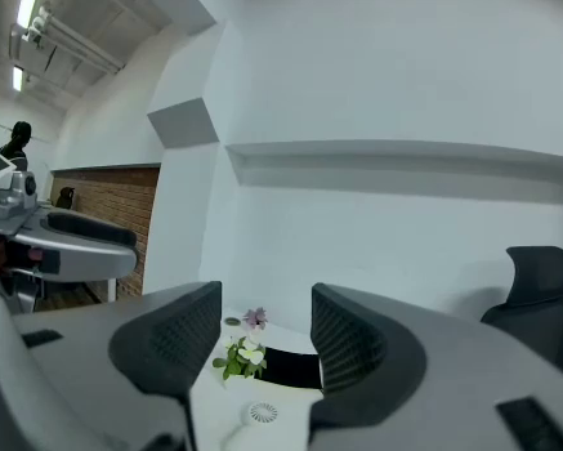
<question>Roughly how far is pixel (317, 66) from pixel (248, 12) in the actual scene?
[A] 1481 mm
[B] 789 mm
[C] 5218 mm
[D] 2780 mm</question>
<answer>[B] 789 mm</answer>
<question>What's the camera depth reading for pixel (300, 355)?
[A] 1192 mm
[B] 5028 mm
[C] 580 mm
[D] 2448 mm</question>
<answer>[C] 580 mm</answer>
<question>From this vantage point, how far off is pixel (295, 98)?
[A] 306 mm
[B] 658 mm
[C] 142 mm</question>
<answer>[B] 658 mm</answer>
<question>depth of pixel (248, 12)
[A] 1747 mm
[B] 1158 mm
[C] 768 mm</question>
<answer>[C] 768 mm</answer>
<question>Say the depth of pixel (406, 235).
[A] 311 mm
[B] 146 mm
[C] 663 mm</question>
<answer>[C] 663 mm</answer>
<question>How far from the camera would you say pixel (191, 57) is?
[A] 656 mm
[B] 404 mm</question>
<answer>[A] 656 mm</answer>
